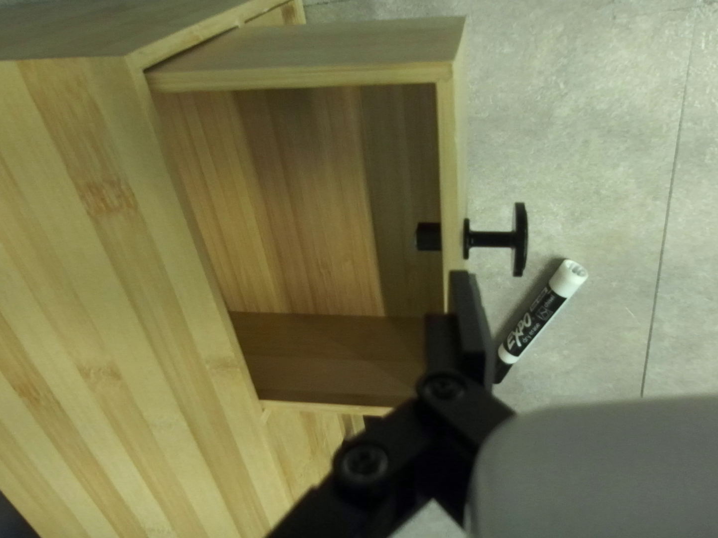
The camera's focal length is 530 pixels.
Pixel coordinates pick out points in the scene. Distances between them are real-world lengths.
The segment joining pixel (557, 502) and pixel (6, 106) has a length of 19.6 centimetres.
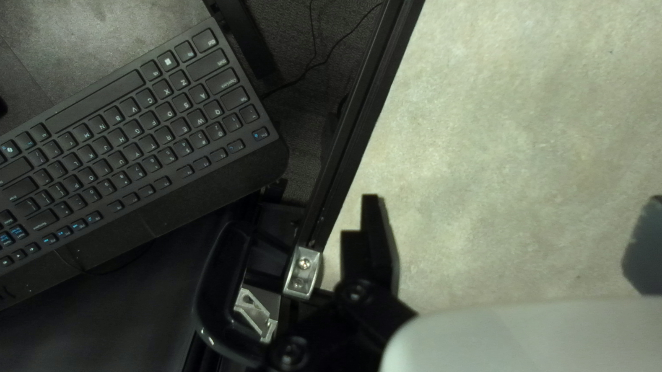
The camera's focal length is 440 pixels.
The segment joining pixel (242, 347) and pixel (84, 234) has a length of 27.5 centimetres.
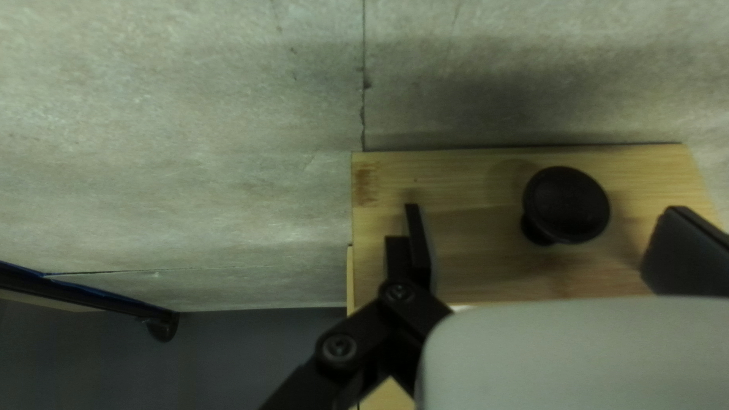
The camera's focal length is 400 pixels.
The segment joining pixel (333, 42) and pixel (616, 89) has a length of 10.5 centimetres.
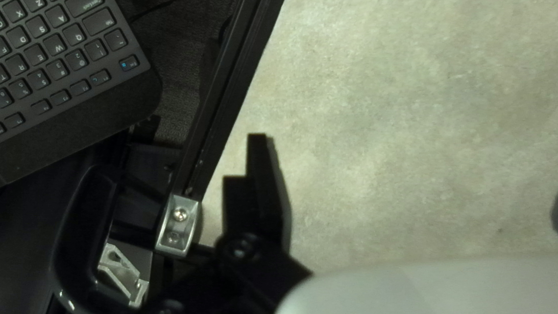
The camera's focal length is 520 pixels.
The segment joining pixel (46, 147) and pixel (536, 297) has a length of 46.1 centimetres.
